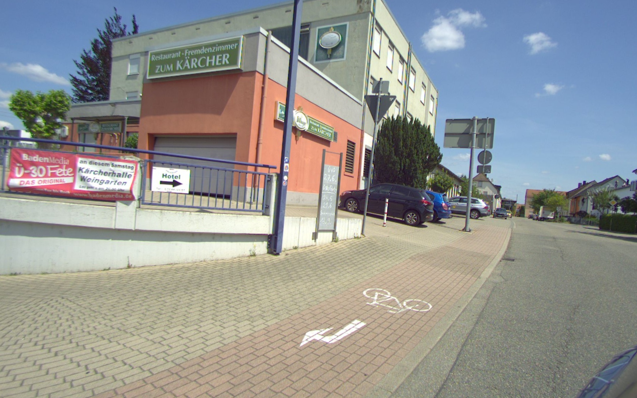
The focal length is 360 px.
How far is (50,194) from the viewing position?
5.86 meters

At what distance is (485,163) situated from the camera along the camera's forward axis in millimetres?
15237

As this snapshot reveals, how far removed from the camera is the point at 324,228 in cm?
797

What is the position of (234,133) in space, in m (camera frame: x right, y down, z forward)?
(-2.78, -2.08, 11.80)

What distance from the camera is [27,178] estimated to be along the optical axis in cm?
584

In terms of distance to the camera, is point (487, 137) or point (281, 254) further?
point (487, 137)

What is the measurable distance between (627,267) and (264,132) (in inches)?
413

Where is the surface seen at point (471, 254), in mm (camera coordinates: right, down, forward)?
(3878, 1359, 9064)

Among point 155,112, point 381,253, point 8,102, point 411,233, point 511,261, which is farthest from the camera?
point 8,102

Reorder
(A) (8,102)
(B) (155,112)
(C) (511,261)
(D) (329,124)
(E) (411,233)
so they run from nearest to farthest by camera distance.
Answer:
(C) (511,261) < (E) (411,233) < (B) (155,112) < (D) (329,124) < (A) (8,102)

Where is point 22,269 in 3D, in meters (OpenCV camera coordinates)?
(-4.84, 1.12, 5.84)

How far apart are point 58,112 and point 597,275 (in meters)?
28.9

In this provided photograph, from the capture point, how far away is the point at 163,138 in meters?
13.7

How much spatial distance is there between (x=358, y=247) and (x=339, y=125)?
964cm

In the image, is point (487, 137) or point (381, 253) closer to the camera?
point (381, 253)

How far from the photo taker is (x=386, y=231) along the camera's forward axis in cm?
1085

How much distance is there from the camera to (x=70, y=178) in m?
5.83

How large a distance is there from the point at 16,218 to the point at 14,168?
81 centimetres

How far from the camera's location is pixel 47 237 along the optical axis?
5841mm

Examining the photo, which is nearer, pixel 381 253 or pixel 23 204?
pixel 23 204

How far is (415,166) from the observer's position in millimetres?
18843

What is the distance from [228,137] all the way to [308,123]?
3.26m

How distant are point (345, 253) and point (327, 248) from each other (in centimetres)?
48
